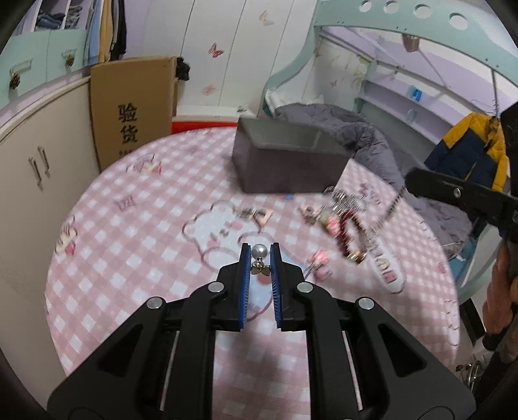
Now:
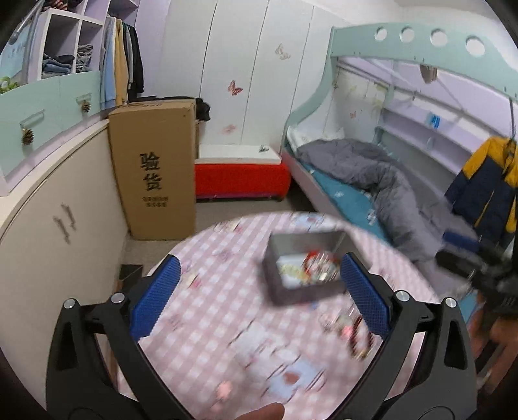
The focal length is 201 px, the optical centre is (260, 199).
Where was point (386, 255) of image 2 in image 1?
[366, 175]
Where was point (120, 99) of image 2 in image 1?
[103, 56]
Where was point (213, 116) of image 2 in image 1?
[192, 77]
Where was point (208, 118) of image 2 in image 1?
[187, 78]
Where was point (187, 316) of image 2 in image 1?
[142, 196]
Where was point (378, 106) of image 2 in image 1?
[360, 78]
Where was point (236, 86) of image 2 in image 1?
[218, 48]
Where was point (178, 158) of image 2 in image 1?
[156, 108]
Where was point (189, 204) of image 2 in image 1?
hidden
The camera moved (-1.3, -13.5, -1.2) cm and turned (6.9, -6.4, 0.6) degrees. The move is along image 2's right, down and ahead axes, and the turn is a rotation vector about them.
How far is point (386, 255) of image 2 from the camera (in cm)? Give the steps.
Match in image 1: (366, 175)
Lens distortion: too large to triangulate
Estimated depth: about 37.0 cm
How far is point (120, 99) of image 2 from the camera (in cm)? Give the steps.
Match in image 1: (103, 56)
Lens distortion: too large to triangulate
Estimated depth: about 80.7 cm
